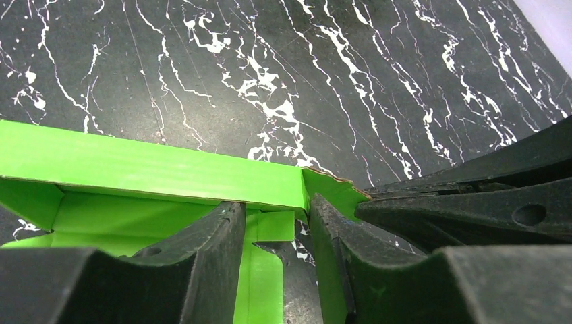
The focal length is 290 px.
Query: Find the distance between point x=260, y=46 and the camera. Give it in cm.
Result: 26.8 centimeters
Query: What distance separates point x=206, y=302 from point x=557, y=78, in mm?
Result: 584 millimeters
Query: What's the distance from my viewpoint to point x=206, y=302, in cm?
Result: 7.1 centimeters
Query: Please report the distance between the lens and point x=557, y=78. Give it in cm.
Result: 43.0 centimeters
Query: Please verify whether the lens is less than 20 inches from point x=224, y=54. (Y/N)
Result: Y
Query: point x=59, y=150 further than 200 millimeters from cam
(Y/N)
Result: N
